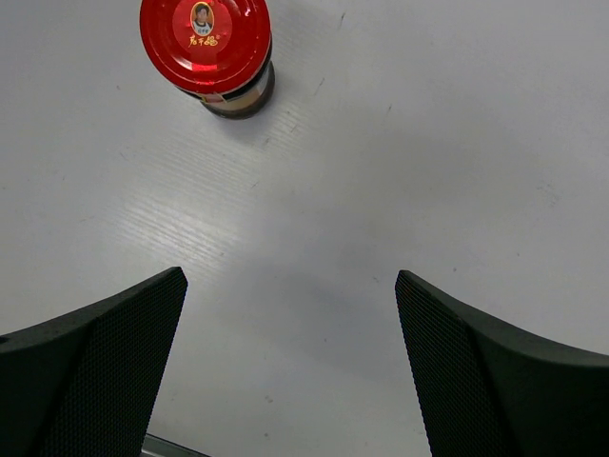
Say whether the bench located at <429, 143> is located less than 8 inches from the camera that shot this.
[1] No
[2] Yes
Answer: 1
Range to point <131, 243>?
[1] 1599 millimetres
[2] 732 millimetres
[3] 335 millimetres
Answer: 3
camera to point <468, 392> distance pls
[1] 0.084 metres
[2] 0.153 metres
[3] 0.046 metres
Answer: 1
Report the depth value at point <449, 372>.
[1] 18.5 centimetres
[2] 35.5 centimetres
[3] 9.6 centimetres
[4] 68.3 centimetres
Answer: 3
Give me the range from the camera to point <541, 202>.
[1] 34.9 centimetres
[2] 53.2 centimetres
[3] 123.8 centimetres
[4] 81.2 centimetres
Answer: 1
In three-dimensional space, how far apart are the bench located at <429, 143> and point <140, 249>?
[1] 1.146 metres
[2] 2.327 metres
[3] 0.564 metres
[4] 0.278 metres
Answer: 4
